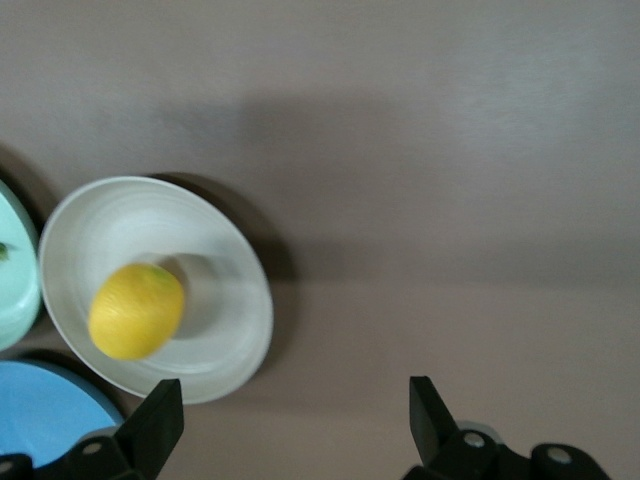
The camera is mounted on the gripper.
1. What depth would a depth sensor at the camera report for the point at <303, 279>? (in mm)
302 mm
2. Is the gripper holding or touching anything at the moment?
The gripper is open and doesn't appear to be holding anything.
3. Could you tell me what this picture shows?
A yellow lemon sits in a white dish on a plain greyish surface, with parts of a mint green dish and a blue one at the left and two black gripper fingers at the bottom.
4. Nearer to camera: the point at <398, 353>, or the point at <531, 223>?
The point at <531, 223>
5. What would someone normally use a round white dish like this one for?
Holding or serving food
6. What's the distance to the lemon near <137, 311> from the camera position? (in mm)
268 mm
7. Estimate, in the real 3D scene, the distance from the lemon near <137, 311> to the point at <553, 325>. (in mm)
297 mm
